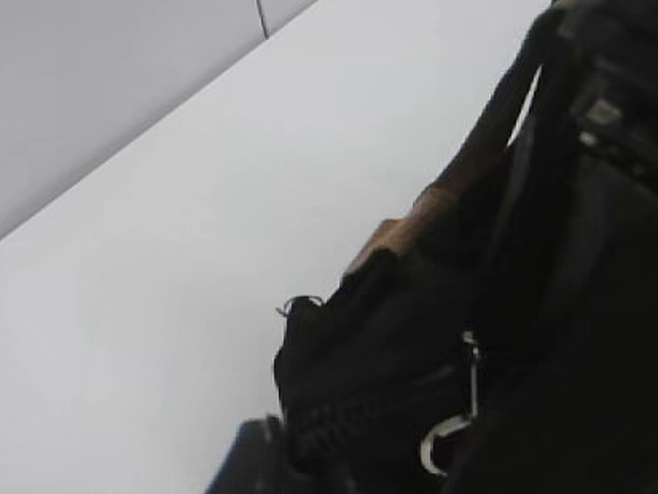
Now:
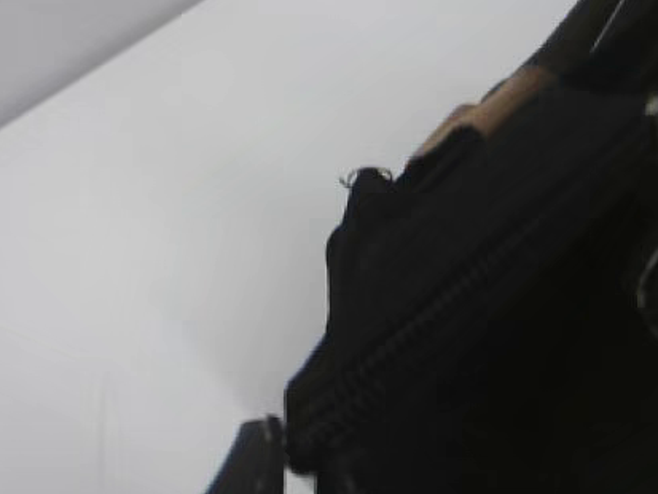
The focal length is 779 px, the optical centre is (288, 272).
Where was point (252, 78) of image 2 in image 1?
[210, 195]
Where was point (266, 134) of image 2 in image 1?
[227, 246]
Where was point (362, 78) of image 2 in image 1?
[312, 187]
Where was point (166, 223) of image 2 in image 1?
[137, 340]
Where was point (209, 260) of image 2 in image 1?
[179, 372]
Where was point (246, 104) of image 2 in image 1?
[206, 220]
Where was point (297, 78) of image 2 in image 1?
[251, 192]
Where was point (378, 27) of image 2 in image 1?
[323, 139]
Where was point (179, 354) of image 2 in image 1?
[155, 468]
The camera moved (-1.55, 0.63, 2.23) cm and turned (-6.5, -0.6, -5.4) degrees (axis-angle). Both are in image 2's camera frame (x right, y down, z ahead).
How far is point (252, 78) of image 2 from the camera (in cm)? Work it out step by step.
In image 1: (210, 195)
Lens distortion: small
Without the rotation = (210, 195) rotated by (6.5, 0.6, 5.4) degrees = (229, 98)
Parallax in x = 229 − 252 = -23 px
Pixels from centre = 229 − 288 = -59 px
Depth = (focal length × move right − pixels from centre × move ahead) ÷ parallax = (779 × (-1.55) − (-59) × 2.23) ÷ (-23) = (-1207.45 − (-131.57)) ÷ (-23) = -1075.88 ÷ (-23) = 46.8 cm
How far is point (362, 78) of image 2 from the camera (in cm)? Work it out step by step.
In image 1: (312, 187)
Lens distortion: small
Without the rotation = (312, 187) rotated by (6.5, 0.6, 5.4) degrees = (333, 99)
Parallax in x = 333 − 362 = -29 px
Pixels from centre = 333 − 288 = 45 px
Depth = (focal length × move right − pixels from centre × move ahead) ÷ parallax = (779 × (-1.55) − 45 × 2.23) ÷ (-29) = (-1207.45 − 100.35) ÷ (-29) = -1307.8 ÷ (-29) = 45.1 cm
